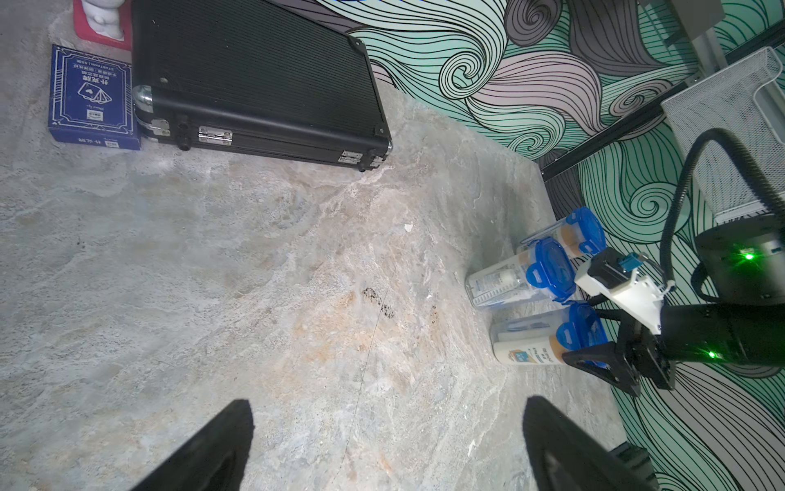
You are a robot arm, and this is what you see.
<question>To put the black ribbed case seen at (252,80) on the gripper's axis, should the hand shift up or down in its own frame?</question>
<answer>up</answer>
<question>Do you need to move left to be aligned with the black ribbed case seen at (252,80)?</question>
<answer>yes</answer>
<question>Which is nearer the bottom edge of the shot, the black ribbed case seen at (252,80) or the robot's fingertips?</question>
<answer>the robot's fingertips</answer>
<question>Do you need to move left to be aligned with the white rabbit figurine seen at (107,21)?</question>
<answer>yes</answer>
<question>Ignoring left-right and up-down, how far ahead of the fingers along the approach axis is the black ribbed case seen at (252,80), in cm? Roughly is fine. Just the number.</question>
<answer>30</answer>
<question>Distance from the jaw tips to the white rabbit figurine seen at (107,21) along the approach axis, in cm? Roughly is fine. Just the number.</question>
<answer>30</answer>
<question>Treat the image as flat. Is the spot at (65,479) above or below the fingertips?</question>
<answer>below</answer>
